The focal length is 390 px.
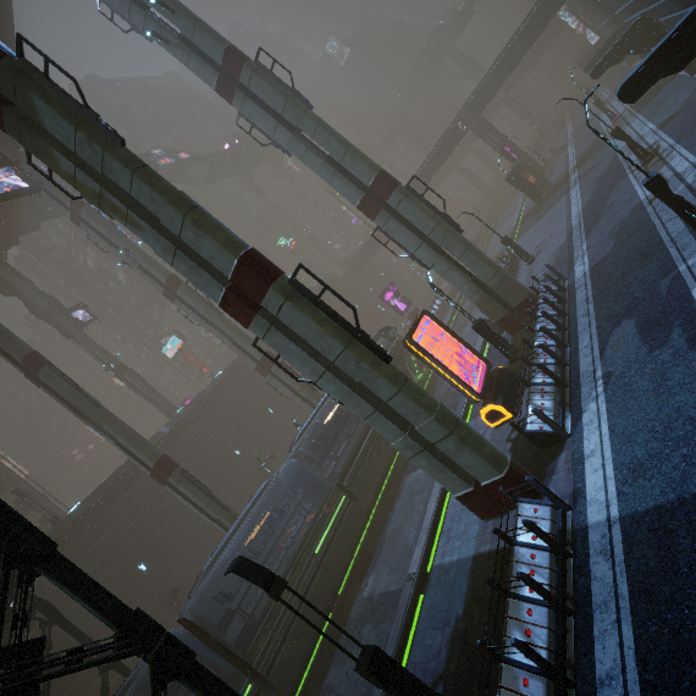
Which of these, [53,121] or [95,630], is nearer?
[53,121]

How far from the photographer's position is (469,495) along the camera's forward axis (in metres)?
11.4

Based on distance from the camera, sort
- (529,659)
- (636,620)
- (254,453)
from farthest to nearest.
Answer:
(254,453), (529,659), (636,620)

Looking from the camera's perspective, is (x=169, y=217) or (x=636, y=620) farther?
(x=169, y=217)

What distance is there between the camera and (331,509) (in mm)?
19279

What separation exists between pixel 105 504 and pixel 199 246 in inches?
1124

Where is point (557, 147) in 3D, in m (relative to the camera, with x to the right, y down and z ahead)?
(27.38, -26.42, 52.42)

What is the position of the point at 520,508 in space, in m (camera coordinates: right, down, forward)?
(4.27, 3.99, 9.88)

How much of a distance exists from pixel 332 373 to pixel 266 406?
32.1m

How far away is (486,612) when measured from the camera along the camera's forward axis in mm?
9512

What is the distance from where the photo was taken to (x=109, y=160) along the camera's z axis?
10054 millimetres

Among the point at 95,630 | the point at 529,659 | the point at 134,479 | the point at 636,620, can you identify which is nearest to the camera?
the point at 636,620

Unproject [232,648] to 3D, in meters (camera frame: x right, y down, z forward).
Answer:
(-4.28, 11.07, 14.23)

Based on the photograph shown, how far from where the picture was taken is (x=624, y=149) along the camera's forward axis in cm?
2629

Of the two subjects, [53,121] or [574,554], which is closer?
[574,554]

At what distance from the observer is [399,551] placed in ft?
56.1

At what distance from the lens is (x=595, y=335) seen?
548 inches

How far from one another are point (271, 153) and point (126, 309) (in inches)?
1549

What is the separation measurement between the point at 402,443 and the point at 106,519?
2824 cm

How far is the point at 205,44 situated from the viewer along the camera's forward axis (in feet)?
58.9

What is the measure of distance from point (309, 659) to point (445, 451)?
41.0ft

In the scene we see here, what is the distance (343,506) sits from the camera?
1971cm

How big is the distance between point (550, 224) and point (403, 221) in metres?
16.1
